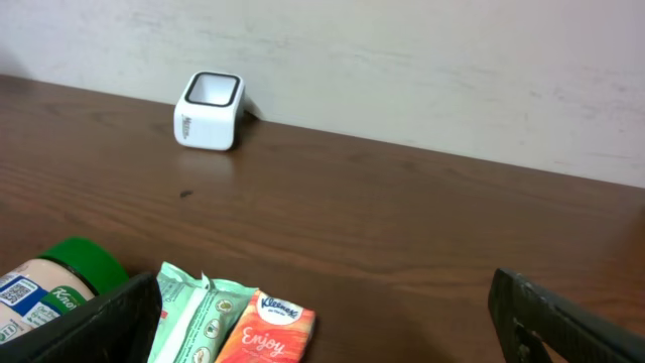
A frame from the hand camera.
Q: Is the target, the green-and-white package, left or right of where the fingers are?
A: Left
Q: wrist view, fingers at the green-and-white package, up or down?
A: Down
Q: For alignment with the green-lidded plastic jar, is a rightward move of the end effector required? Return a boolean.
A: False
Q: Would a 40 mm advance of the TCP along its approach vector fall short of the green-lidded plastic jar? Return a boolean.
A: True
